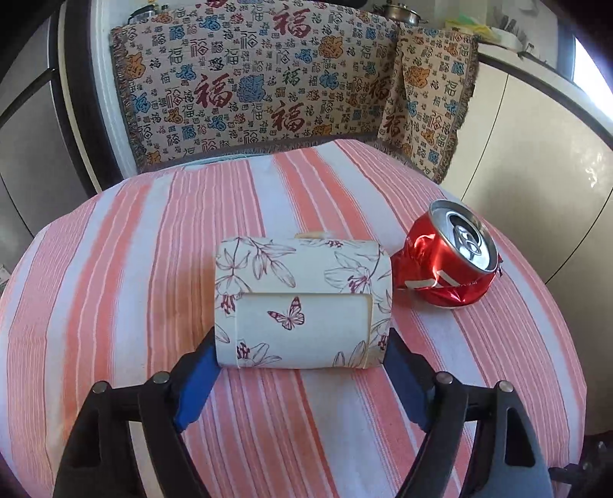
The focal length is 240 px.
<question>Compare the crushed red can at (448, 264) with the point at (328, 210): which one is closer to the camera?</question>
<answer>the crushed red can at (448, 264)</answer>
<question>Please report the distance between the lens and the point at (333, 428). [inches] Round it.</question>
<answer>~4in</answer>
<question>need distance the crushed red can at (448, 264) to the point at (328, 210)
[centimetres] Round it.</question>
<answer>~11cm</answer>
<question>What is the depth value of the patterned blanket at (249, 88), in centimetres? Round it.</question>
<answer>~56cm</answer>
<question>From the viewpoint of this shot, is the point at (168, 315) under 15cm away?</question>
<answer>yes</answer>
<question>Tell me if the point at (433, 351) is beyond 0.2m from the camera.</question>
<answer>no</answer>
